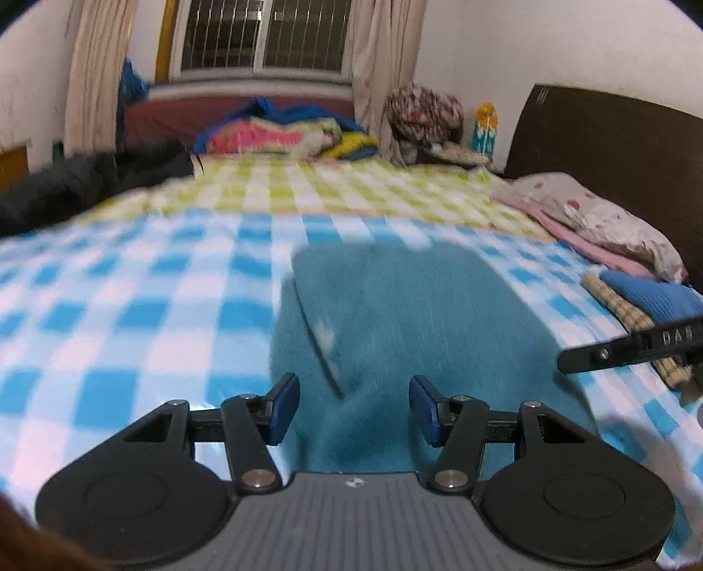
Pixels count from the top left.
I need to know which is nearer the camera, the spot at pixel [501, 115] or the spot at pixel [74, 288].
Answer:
spot at pixel [74, 288]
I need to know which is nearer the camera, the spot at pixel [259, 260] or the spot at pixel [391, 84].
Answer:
spot at pixel [259, 260]
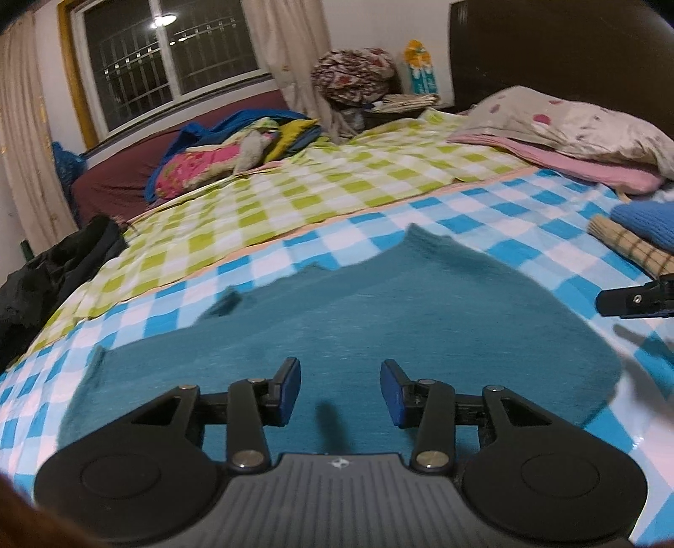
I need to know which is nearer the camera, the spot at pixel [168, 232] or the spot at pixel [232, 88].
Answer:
spot at pixel [168, 232]
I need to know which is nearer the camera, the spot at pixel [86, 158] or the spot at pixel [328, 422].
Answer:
spot at pixel [328, 422]
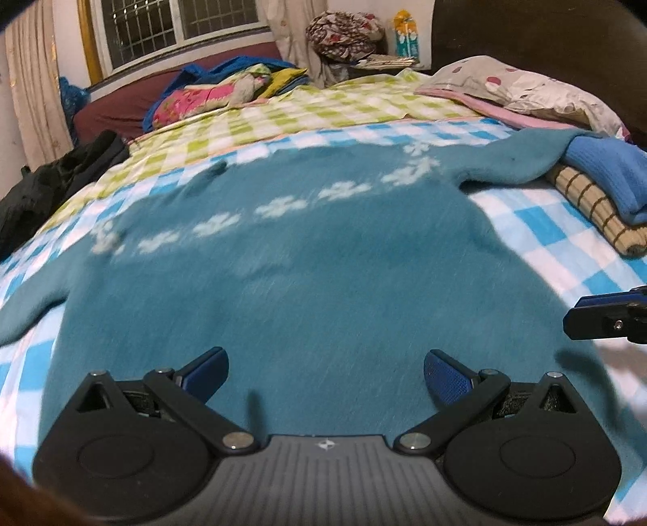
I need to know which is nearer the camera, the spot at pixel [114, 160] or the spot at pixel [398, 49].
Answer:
spot at pixel [114, 160]
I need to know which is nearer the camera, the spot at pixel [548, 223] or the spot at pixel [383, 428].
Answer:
spot at pixel [383, 428]
